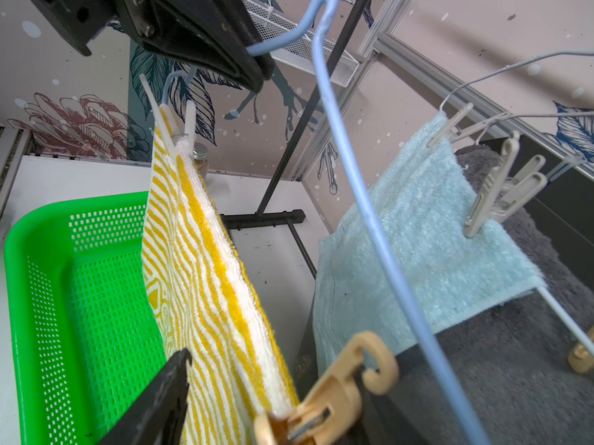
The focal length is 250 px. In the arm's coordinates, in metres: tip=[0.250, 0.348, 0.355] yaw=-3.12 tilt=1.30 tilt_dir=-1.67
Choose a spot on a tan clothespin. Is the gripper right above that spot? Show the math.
Tan clothespin: pixel (328, 411)
Going straight down, the gripper lands at: (247, 378)
Error right in the picture ≈ 0.016 m
Error up in the picture ≈ -0.015 m
Picture right, in the arm's axes = (cos(yaw), sin(yaw)) = (cos(-3.12), sin(-3.12)) = (-1.000, -0.022)
Picture up, in the arm's axes = (-sin(yaw), cos(yaw)) = (0.022, -1.000)
Move = error right · picture right + error up · picture up = 0.016 · (-1.000, -0.022) + (-0.015) · (0.022, -1.000) = (-0.016, 0.015) m
Goal = tip + move = (0.250, 0.348) + (-0.016, 0.015) = (0.234, 0.363) m
Length of the move = √((-0.016)² + 0.015²) = 0.022 m
Lined up (within 0.02 m)? 0.022 ≥ 0.02, so no
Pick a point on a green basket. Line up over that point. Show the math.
Green basket: pixel (88, 346)
Going straight down, the gripper lands at: (247, 378)
Error right in the picture ≈ -0.128 m
Error up in the picture ≈ 0.106 m
Picture right, in the arm's axes = (cos(yaw), sin(yaw)) = (cos(-3.12), sin(-3.12)) = (-1.000, -0.022)
Picture up, in the arm's axes = (-sin(yaw), cos(yaw)) = (0.022, -1.000)
Move = error right · picture right + error up · picture up = -0.128 · (-1.000, -0.022) + 0.106 · (0.022, -1.000) = (0.130, -0.103) m
Goal = tip + move = (0.250, 0.348) + (0.130, -0.103) = (0.380, 0.245) m
Length of the move = √(0.130² + (-0.103)²) = 0.166 m
Lined up to begin with (within 0.02 m)? 0.166 ≥ 0.02, so no
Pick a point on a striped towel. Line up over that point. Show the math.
Striped towel: pixel (209, 316)
Going straight down, the gripper lands at: (247, 378)
Error right in the picture ≈ -0.014 m
Error up in the picture ≈ 0.040 m
Picture right, in the arm's axes = (cos(yaw), sin(yaw)) = (cos(-3.12), sin(-3.12)) = (-1.000, -0.022)
Picture up, in the arm's axes = (-sin(yaw), cos(yaw)) = (0.022, -1.000)
Move = error right · picture right + error up · picture up = -0.014 · (-1.000, -0.022) + 0.040 · (0.022, -1.000) = (0.015, -0.040) m
Goal = tip + move = (0.250, 0.348) + (0.015, -0.040) = (0.265, 0.308) m
Length of the move = √(0.015² + (-0.040)²) = 0.043 m
Lined up to begin with (within 0.02 m)? 0.043 ≥ 0.02, so no
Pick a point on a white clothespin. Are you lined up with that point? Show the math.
White clothespin: pixel (494, 209)
Going straight down, the gripper lands at: (247, 378)
Error right in the picture ≈ 0.171 m
Error up in the picture ≈ 0.111 m
Picture right, in the arm's axes = (cos(yaw), sin(yaw)) = (cos(-3.12), sin(-3.12)) = (-1.000, -0.022)
Picture up, in the arm's axes = (-sin(yaw), cos(yaw)) = (0.022, -1.000)
Move = error right · picture right + error up · picture up = 0.171 · (-1.000, -0.022) + 0.111 · (0.022, -1.000) = (-0.169, -0.115) m
Goal = tip + move = (0.250, 0.348) + (-0.169, -0.115) = (0.081, 0.233) m
Length of the move = √((-0.169)² + (-0.115)²) = 0.204 m
Lined up (within 0.02 m)? 0.204 ≥ 0.02, so no
